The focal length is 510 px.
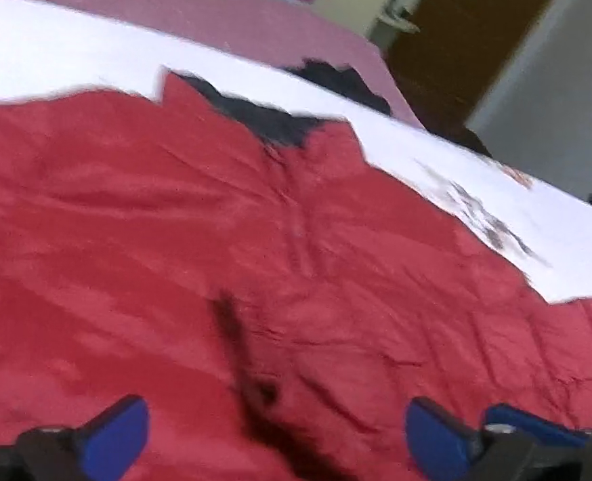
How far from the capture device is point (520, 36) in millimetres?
2935

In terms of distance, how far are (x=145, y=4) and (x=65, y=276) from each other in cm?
133.2

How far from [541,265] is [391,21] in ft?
7.69

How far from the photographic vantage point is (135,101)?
342mm

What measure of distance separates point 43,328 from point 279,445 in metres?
0.12

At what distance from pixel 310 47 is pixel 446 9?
5.476 feet

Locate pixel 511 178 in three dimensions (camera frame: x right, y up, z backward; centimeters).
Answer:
(31.9, 9.6, -70.4)

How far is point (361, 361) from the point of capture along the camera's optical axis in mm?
263

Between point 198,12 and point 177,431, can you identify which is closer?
point 177,431

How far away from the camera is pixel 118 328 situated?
0.22m

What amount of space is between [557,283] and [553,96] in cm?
274.6

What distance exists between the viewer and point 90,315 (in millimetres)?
215

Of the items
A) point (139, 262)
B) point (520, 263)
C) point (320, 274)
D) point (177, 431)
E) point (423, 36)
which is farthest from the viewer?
point (423, 36)

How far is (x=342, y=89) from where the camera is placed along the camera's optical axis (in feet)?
3.73

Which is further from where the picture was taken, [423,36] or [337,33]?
[423,36]

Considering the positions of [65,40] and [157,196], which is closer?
[157,196]

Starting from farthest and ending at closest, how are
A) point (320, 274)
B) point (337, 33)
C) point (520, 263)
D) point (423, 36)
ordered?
point (423, 36)
point (337, 33)
point (520, 263)
point (320, 274)

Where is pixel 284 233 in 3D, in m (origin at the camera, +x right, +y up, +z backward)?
(-0.008, 0.005, -0.324)

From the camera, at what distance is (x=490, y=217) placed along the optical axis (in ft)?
1.81

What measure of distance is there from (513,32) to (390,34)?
0.88 metres

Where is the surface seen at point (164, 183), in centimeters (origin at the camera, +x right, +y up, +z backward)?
(-7.8, 3.5, -29.3)

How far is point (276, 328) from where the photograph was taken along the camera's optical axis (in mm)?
262

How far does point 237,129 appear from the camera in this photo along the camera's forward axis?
0.39 metres
